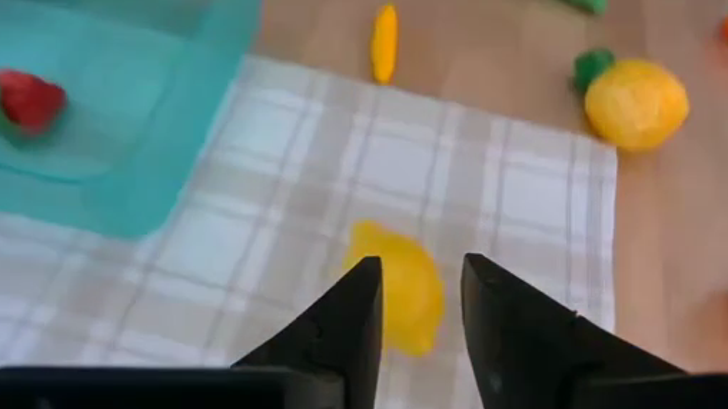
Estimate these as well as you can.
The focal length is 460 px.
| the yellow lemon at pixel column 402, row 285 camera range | 18.6 cm |
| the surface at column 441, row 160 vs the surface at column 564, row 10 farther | The surface at column 564, row 10 |
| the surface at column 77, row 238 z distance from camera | 21.4 cm |
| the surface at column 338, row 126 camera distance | 26.2 cm |
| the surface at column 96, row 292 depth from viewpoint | 20.4 cm |
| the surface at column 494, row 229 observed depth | 24.4 cm |
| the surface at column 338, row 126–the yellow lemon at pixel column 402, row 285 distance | 11.2 cm |
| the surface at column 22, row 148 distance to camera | 23.4 cm |
